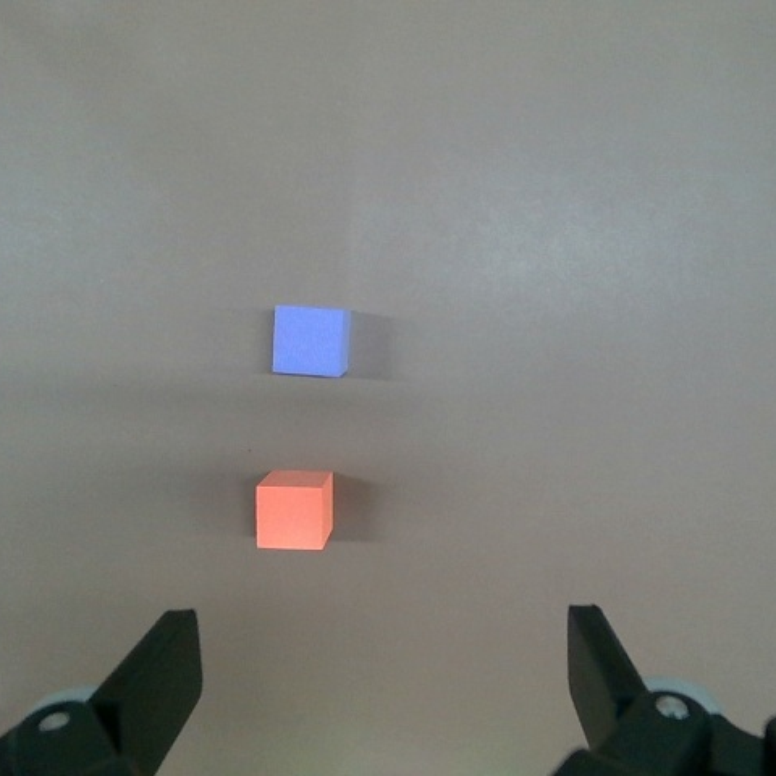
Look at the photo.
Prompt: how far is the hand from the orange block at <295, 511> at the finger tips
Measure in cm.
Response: About 43.4 centimetres.

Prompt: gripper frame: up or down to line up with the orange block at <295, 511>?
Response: Down.

